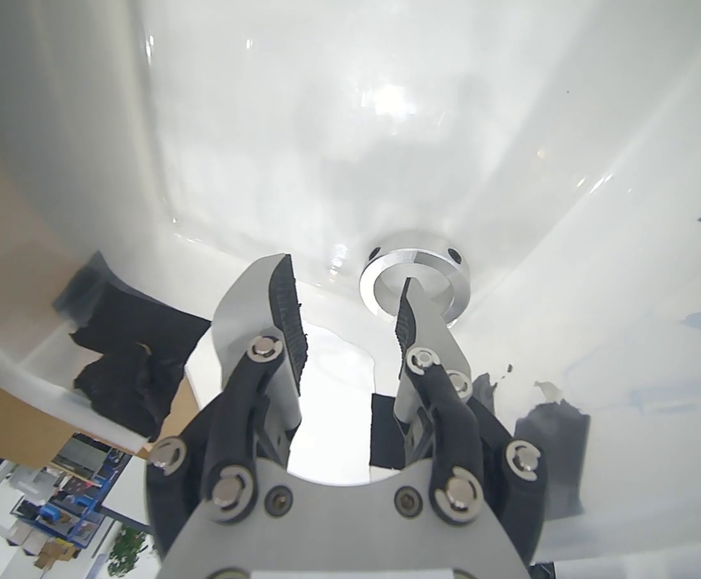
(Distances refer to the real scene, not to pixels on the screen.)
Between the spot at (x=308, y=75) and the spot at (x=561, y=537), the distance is 15.9 cm.
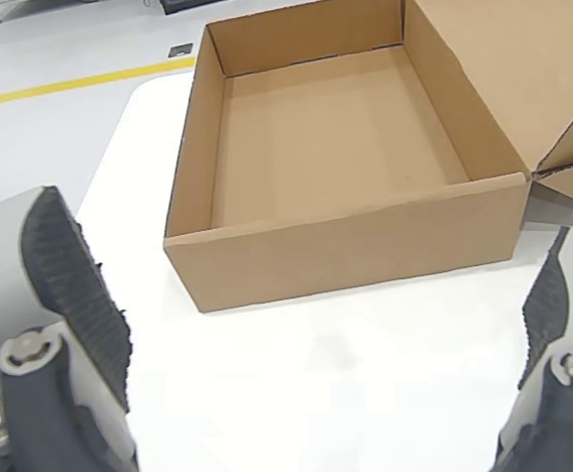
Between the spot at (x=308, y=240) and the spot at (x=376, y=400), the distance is 9.5 cm.
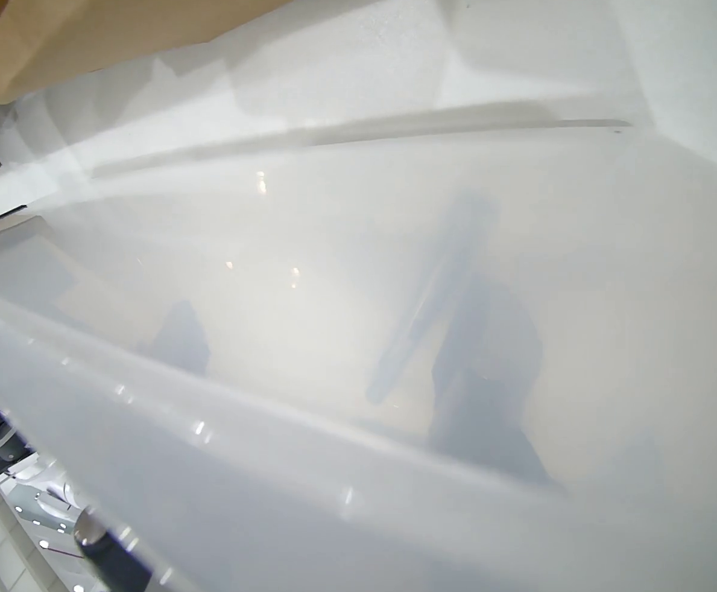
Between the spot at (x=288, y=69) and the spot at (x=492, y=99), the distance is 6.0 cm.
